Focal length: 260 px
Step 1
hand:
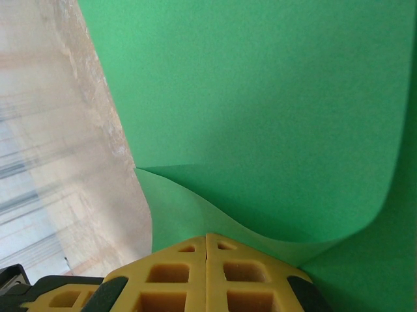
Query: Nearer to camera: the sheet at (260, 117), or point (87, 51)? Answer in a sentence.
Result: In the comparison between the sheet at (260, 117) and point (87, 51), the closer to the camera is the sheet at (260, 117).
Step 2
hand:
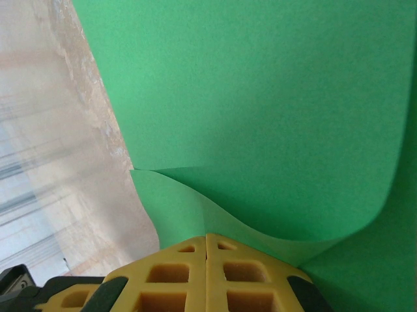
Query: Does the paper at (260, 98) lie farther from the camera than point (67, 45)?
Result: no
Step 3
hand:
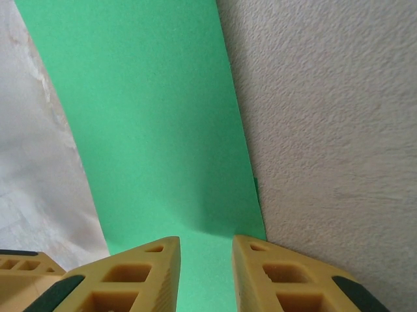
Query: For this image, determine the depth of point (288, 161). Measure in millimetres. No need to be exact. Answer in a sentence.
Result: Point (288, 161) has a depth from the camera of 69mm.
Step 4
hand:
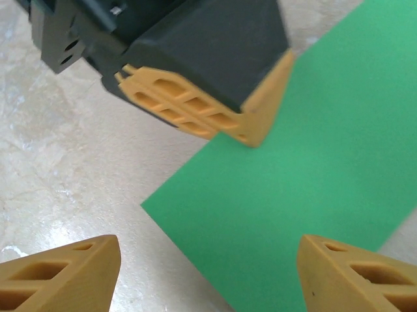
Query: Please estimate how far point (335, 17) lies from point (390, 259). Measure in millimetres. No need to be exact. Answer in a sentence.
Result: The straight-line distance between point (335, 17) and point (390, 259) is 172mm.
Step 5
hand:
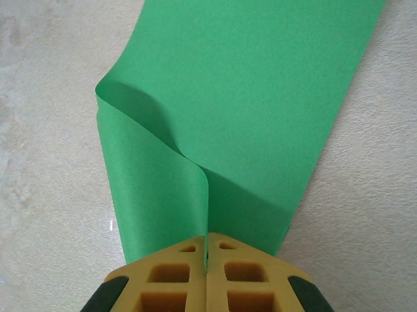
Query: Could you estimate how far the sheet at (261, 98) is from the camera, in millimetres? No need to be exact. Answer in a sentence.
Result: The estimated depth of the sheet at (261, 98) from the camera is 94mm.
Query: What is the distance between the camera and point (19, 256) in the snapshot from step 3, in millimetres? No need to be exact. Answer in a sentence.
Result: Point (19, 256) in the snapshot from step 3 has a depth from the camera of 166mm.
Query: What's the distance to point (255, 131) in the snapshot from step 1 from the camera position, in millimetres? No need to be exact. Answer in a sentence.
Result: By my estimate, point (255, 131) in the snapshot from step 1 is 60mm from the camera.
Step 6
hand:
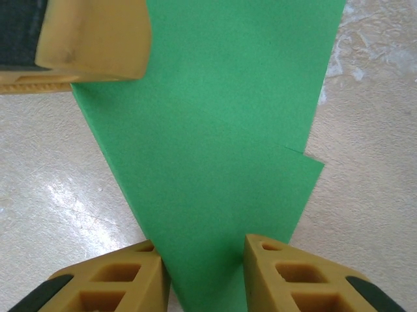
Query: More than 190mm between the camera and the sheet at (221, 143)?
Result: no
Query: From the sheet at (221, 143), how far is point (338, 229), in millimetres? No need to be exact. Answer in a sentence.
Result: The sheet at (221, 143) and point (338, 229) are 55mm apart.
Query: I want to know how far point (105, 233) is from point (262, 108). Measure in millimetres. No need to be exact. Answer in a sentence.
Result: Measured in 3D, the distance from point (105, 233) to point (262, 108) is 77mm.
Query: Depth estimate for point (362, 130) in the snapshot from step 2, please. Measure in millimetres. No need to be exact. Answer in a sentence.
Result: Point (362, 130) in the snapshot from step 2 lies at roughly 44mm from the camera.
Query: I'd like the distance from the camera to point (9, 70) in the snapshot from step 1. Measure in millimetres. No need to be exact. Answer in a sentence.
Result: Point (9, 70) in the snapshot from step 1 has a depth from the camera of 259mm.
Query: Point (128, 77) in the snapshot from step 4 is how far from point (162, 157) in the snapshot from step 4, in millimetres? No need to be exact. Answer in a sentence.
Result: The vector from point (162, 157) in the snapshot from step 4 to point (128, 77) in the snapshot from step 4 has a length of 78mm.
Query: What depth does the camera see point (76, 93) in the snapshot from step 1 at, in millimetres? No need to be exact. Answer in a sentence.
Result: From the lens, point (76, 93) in the snapshot from step 1 is about 140mm away.
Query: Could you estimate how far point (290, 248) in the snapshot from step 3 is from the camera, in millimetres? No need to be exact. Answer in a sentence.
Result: The estimated depth of point (290, 248) in the snapshot from step 3 from the camera is 79mm.
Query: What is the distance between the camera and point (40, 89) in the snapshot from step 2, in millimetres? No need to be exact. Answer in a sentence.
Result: From where the picture was taken, point (40, 89) in the snapshot from step 2 is about 186mm away.
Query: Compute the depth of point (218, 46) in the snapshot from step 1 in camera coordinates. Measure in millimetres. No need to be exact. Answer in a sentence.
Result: Point (218, 46) in the snapshot from step 1 lies at roughly 59mm from the camera.
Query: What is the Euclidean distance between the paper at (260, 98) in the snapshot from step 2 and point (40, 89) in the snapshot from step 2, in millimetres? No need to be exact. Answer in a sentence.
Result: The direct distance between the paper at (260, 98) in the snapshot from step 2 and point (40, 89) in the snapshot from step 2 works out to 191mm.
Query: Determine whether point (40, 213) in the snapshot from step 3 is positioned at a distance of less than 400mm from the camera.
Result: yes
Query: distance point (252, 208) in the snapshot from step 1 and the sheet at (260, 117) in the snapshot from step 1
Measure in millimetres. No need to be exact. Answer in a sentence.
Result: The distance from point (252, 208) in the snapshot from step 1 to the sheet at (260, 117) in the snapshot from step 1 is 26mm.
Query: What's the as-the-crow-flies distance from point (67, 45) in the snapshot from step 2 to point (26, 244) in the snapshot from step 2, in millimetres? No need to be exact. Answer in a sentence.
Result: Measured point to point, point (67, 45) in the snapshot from step 2 and point (26, 244) in the snapshot from step 2 are 613mm apart.
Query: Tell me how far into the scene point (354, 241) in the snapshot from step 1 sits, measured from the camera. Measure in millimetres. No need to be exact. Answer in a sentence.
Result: From the lens, point (354, 241) in the snapshot from step 1 is about 52mm away.
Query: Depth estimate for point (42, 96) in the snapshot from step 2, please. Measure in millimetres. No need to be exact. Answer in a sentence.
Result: From where the picture was taken, point (42, 96) in the snapshot from step 2 is about 190mm away.
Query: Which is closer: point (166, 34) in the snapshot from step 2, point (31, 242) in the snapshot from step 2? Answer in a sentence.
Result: Point (166, 34) in the snapshot from step 2 and point (31, 242) in the snapshot from step 2 differ in depth, and the closer of them is point (166, 34) in the snapshot from step 2.
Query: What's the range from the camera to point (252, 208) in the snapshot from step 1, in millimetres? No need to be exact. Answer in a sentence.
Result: Along the camera's viewing axis, point (252, 208) in the snapshot from step 1 is 70mm out.
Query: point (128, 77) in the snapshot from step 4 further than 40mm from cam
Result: yes
